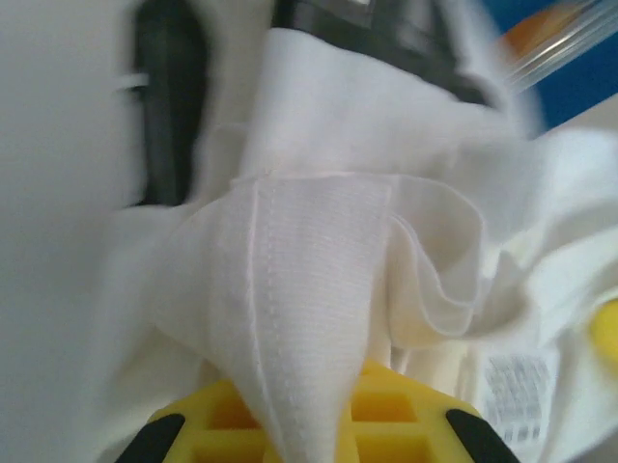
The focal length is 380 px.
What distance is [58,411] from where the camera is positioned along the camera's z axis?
8.30 inches

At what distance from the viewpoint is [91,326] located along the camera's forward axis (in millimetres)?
240

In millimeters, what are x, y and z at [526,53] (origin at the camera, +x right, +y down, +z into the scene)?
(393, -322, 680)

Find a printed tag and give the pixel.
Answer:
[517,381]

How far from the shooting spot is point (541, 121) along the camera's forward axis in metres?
0.711

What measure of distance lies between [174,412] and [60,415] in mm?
200

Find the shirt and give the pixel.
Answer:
(309, 280)

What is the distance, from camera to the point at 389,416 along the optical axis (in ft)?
0.238

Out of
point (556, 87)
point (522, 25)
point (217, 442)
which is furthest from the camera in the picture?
point (556, 87)

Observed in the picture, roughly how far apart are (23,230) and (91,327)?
75mm

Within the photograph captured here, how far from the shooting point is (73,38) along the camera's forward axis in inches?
12.78

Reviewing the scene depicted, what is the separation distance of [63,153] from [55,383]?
160 mm

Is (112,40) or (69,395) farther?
(112,40)

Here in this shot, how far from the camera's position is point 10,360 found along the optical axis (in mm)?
207

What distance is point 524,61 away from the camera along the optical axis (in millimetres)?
699

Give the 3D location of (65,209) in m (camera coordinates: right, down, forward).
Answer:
(-0.169, -0.015, 0.260)

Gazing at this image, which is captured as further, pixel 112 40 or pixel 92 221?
pixel 112 40

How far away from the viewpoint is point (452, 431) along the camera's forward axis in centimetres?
5.8
